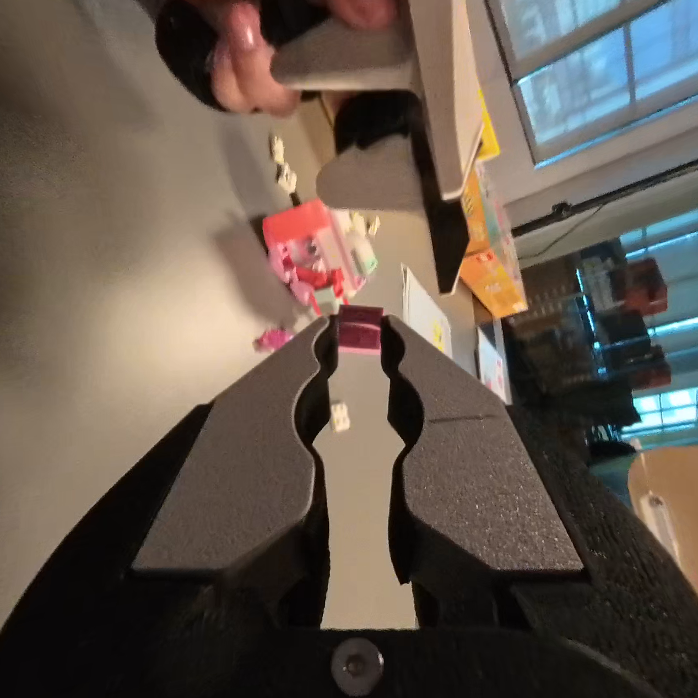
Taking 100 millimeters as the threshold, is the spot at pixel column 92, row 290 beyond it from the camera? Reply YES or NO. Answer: YES
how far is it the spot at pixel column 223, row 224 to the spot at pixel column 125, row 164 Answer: 55 millimeters
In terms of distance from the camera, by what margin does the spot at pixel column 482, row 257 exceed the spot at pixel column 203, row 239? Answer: 377 millimeters
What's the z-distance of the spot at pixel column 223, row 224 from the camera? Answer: 243 millimeters
